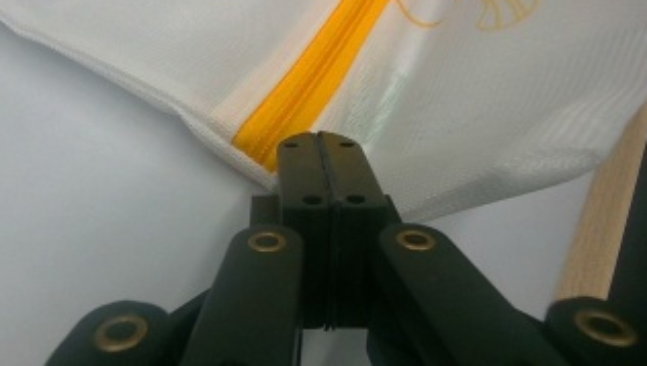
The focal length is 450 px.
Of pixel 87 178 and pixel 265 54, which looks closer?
pixel 87 178

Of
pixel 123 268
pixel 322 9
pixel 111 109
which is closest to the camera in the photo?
pixel 123 268

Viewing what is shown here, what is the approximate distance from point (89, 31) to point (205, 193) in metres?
0.064

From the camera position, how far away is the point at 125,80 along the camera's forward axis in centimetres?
11.7

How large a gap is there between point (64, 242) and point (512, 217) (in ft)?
0.357

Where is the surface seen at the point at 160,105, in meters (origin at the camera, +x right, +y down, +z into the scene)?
(-0.044, -0.021, 0.115)

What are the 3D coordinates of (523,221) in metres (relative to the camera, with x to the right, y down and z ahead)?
(0.050, 0.010, 0.115)

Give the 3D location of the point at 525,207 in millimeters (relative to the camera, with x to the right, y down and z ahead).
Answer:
(51, 6, 118)

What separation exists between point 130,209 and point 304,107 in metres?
0.050

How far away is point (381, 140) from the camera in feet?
0.372

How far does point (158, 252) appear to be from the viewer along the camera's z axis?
100mm

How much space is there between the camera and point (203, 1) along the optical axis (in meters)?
0.139

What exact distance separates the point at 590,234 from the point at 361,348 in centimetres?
6.6

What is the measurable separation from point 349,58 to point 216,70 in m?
0.038

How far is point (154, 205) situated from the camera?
4.16 inches

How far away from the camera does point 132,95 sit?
0.396 feet

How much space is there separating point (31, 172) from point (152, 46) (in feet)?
0.161

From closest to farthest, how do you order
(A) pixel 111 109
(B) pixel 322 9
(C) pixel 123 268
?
(C) pixel 123 268 < (A) pixel 111 109 < (B) pixel 322 9

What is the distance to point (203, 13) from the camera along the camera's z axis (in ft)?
0.447

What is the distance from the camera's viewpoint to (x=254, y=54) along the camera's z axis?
0.131m

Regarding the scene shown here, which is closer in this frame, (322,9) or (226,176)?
(226,176)

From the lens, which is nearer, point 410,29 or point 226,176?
point 226,176

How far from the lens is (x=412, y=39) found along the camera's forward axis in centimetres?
13.5
